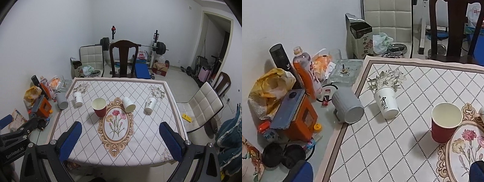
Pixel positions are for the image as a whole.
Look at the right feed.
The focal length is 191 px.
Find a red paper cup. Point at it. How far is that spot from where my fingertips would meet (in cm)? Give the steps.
Where the fingertips would meet: at (389, 155), depth ≈ 13.1 cm
Red paper cup: at (446, 123), depth ≈ 48.5 cm
Forward = object depth - fingertip depth = 48.5 - 13.1 = 35.4 cm
Right of the fingertips ≈ 14.9 cm
Down from the fingertips ≈ 1.3 cm
Straight-line distance = √(forward² + right² + down²) = √(35.4² + 14.9² + 1.3²) = 38.4 cm
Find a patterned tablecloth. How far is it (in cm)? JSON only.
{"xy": [395, 175], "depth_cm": 49.9}
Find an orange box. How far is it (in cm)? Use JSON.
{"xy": [298, 118], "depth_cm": 52.1}
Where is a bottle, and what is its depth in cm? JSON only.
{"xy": [308, 73], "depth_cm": 61.8}
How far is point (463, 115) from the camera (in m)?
0.61
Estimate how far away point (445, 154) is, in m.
0.53
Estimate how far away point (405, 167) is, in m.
0.51
